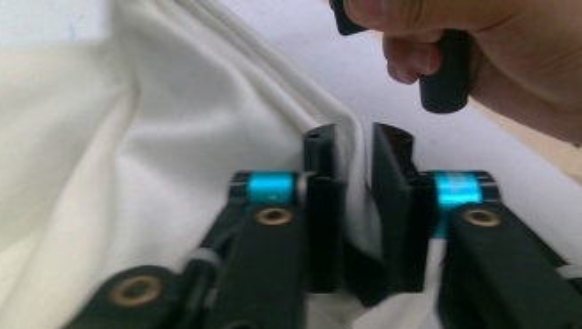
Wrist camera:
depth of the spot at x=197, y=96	191 mm
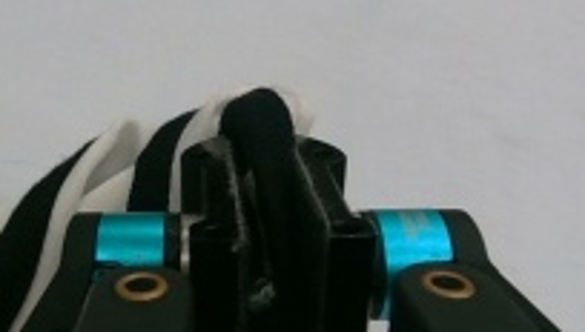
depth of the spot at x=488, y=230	218 mm
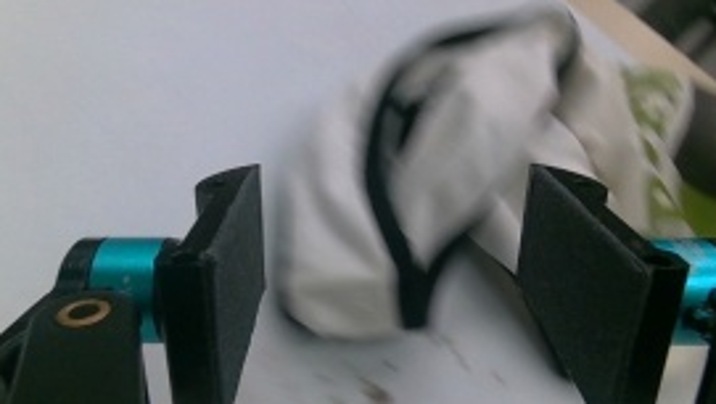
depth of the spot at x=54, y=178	171 mm
